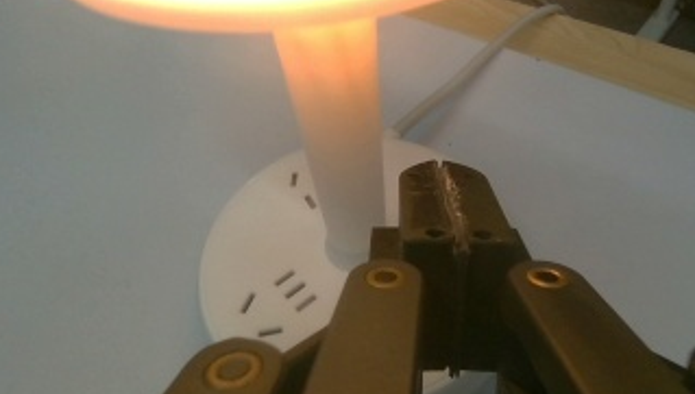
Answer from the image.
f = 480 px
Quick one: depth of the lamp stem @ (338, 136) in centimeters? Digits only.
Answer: 12.0
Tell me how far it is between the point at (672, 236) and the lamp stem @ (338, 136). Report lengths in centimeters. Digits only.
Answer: 16.5
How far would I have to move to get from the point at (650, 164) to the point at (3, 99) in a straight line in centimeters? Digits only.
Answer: 36.7
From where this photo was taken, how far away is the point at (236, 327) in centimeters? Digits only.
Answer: 15.8
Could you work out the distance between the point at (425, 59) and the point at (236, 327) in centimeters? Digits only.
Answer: 20.4
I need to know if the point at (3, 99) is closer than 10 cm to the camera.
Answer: No
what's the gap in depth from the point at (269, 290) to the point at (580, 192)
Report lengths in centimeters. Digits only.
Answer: 5.0
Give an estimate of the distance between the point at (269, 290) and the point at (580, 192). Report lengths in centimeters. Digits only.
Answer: 14.9
